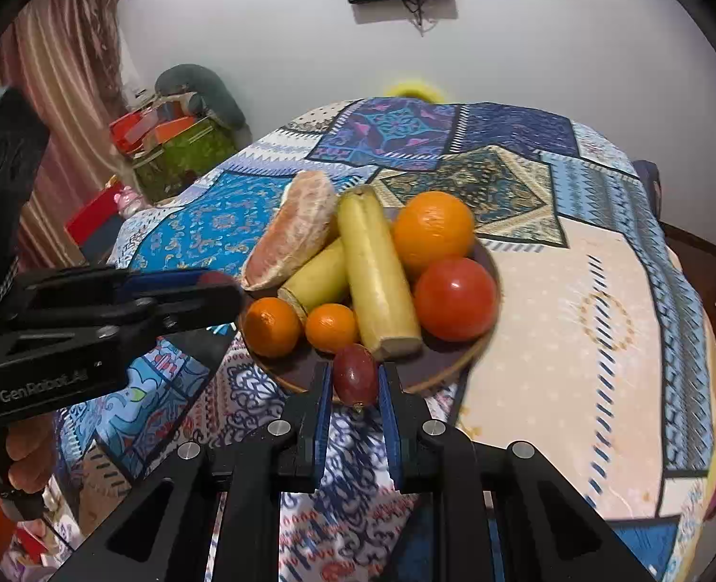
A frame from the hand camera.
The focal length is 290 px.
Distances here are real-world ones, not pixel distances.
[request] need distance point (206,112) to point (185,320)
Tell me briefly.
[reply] Best guess: 161.5 centimeters.
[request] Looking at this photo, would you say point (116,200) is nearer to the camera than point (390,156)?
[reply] No.
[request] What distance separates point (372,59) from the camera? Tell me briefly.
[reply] Maybe 95.5 centimeters.
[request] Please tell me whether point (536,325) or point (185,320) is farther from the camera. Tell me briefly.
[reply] Point (536,325) is the more distant one.
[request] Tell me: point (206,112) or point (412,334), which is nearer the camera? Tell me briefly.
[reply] Point (412,334) is nearer.
